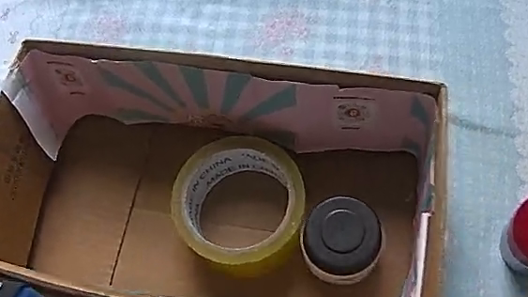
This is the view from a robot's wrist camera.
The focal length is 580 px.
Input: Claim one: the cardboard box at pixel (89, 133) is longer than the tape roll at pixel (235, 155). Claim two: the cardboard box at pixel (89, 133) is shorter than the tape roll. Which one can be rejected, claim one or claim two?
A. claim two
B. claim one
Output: A
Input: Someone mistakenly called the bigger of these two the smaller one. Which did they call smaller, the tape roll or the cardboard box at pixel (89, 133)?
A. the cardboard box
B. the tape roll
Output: A
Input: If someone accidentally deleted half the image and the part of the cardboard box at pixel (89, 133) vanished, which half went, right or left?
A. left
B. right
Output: A
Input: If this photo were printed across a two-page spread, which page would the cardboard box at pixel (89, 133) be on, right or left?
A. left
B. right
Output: A
